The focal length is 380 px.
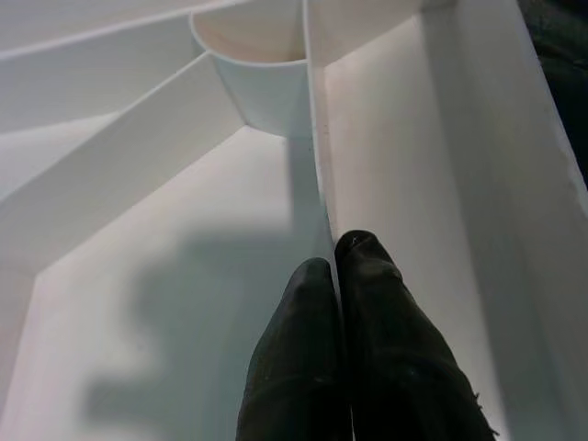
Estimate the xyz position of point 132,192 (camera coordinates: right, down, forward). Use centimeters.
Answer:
(-7.2, -1.2, 16.2)

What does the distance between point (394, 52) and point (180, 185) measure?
0.116m

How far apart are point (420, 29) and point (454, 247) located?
105mm

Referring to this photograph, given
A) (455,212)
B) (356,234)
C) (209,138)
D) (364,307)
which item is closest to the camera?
(364,307)

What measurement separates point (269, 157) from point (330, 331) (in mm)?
105

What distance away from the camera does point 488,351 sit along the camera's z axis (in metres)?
0.110

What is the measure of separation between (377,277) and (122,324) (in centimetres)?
13.2

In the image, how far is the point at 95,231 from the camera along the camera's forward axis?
0.577 feet

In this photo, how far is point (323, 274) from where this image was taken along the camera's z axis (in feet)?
0.255

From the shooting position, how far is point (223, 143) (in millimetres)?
173

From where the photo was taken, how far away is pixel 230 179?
167mm

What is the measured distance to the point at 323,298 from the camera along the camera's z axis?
0.070 meters

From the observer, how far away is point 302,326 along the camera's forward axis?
0.065 meters

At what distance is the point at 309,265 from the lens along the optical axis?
83mm

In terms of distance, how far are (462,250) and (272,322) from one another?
71mm

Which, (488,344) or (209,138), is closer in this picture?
(488,344)

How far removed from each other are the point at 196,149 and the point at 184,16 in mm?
55

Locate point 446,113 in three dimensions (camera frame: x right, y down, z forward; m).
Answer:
(0.060, -0.043, 0.150)

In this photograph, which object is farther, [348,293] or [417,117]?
[417,117]

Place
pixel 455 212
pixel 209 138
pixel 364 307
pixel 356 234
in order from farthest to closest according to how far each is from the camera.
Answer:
pixel 209 138
pixel 455 212
pixel 356 234
pixel 364 307

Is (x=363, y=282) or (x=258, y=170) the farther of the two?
(x=258, y=170)

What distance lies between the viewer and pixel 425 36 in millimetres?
166

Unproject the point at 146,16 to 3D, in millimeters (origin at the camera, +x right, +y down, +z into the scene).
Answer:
(-64, -87, 156)
